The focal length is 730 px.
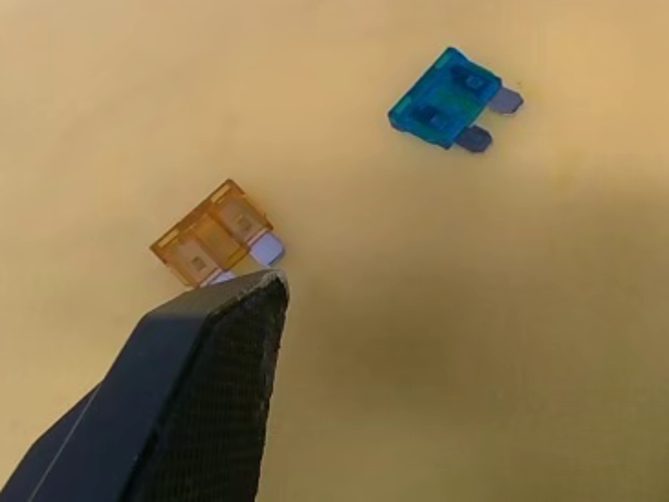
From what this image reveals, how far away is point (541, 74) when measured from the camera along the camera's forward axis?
0.127m

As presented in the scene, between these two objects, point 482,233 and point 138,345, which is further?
point 482,233

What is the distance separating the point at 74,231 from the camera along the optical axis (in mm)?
148

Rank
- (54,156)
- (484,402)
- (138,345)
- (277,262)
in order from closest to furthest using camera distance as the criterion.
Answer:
(138,345), (484,402), (277,262), (54,156)

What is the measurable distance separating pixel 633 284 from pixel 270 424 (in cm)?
5.7

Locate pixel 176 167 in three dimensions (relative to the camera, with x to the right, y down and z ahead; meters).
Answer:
(-0.031, -0.017, 0.148)

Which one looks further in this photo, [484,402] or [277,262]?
[277,262]

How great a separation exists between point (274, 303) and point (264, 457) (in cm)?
2.2

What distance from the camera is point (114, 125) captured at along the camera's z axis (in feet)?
0.530

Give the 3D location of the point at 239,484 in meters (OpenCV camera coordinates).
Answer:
(-0.011, 0.027, 0.087)

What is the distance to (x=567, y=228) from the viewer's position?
0.357 ft

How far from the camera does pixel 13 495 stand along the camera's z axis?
0.214ft

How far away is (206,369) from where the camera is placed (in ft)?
0.247

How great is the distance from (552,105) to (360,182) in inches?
1.45

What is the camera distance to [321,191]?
0.131m

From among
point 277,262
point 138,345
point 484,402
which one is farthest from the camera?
point 277,262

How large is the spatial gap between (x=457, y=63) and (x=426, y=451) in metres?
0.070

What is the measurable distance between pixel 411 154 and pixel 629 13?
49 millimetres

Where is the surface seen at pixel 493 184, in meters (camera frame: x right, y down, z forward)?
(0.027, -0.011, 0.118)

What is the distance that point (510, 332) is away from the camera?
4.07 inches

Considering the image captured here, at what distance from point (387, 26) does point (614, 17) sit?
0.046 m

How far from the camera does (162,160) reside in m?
0.150

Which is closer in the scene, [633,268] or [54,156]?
[633,268]
